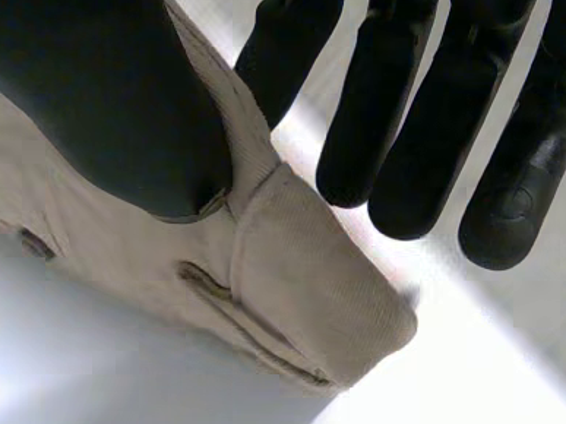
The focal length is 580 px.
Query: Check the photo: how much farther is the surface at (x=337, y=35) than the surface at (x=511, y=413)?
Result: I'd say 0.229 meters.
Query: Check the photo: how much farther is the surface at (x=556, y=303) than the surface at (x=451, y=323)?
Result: I'd say 0.080 meters.
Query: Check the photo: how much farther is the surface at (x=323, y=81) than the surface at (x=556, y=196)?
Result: I'd say 0.118 meters.
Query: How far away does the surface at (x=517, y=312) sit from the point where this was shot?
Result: Approximately 0.608 meters.
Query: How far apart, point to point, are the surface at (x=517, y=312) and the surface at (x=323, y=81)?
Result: Somewhere around 0.345 meters.
